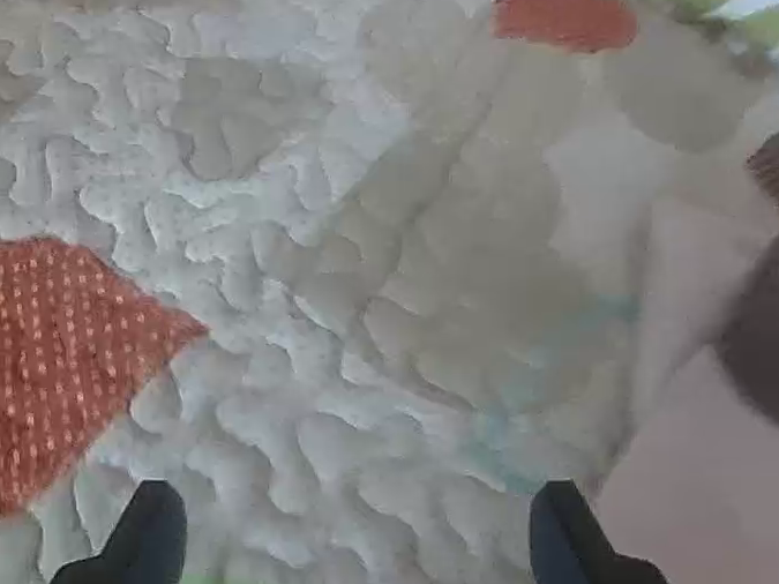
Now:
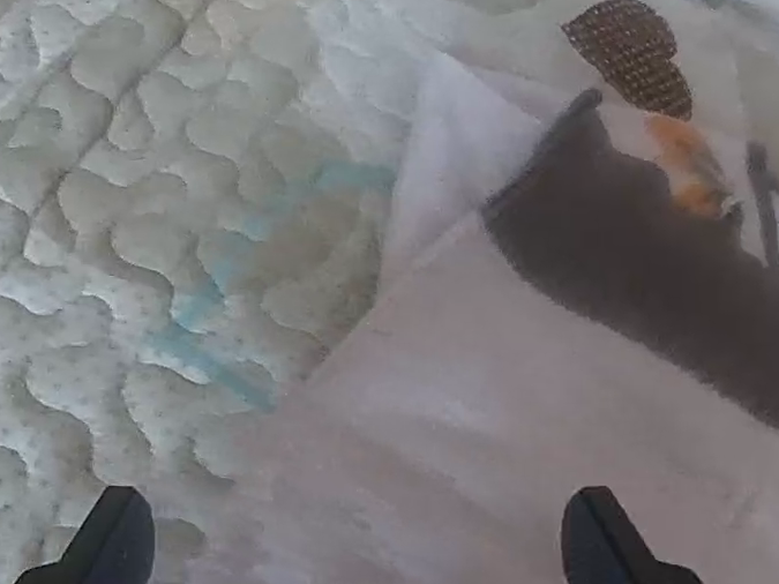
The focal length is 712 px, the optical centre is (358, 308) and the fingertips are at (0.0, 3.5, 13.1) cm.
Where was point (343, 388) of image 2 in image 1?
[621, 500]
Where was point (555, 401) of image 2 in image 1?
[778, 505]
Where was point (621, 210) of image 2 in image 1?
out of view
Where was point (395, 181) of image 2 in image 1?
[637, 315]
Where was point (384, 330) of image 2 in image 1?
[647, 449]
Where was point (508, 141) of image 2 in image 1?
[725, 281]
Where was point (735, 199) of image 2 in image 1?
out of view
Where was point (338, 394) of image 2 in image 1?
[617, 504]
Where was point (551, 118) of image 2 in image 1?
[756, 257]
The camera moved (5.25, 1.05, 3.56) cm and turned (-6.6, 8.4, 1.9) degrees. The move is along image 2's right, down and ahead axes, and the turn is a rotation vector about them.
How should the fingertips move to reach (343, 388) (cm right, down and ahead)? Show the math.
In image 1: (621, 500)
Lens distortion: too large to triangulate
Depth by eye ≈ 16.7 cm
Right of the camera = (x − centre x) × depth / focal length = (343 − 358) × 16.7 / 712 = -0.4 cm
Down from the camera = (y − centre y) × depth / focal length = (388 − 308) × 16.7 / 712 = 1.9 cm
From the fingertips = (right, down, depth) − fingertips = (-0.4, 1.9, 16.7) − (0.0, 3.5, 13.1) = (-0.4, -1.6, 3.6) cm
Between the fingers? no
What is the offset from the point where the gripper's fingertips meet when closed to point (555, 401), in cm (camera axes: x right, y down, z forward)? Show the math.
In image 1: (778, 505)
Lens distortion: too large to triangulate
Depth by eye ≈ 18.5 cm
Right of the camera ≈ 5.3 cm
Down from the camera ≈ 2.5 cm
From the fingertips = (right, down, depth) − fingertips = (5.3, 2.5, 18.5) − (0.0, 3.5, 13.1) = (5.3, -1.0, 5.4) cm
Between the fingers? no
